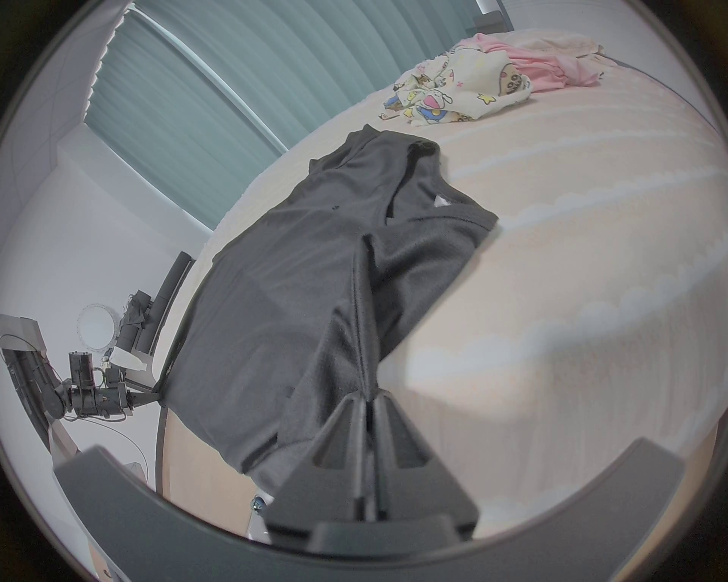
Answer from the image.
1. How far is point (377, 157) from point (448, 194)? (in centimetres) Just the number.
15
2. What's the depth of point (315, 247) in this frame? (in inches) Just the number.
8
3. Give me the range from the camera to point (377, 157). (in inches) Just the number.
9
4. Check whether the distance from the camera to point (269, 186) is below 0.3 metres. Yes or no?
No.
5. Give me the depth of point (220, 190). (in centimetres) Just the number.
166
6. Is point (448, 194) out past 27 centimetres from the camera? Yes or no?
No.
